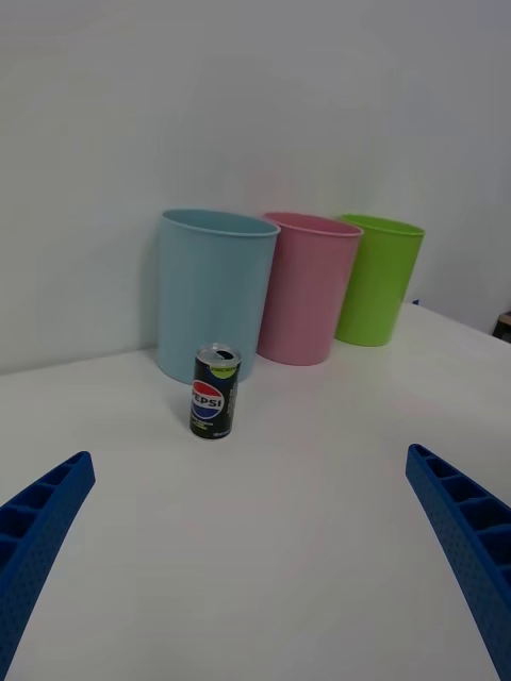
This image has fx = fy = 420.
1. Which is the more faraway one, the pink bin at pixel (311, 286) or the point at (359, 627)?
the pink bin at pixel (311, 286)
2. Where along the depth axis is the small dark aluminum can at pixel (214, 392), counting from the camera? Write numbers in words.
forty-six centimetres
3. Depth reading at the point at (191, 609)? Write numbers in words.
thirty-one centimetres
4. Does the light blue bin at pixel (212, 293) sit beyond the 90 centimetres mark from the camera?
no
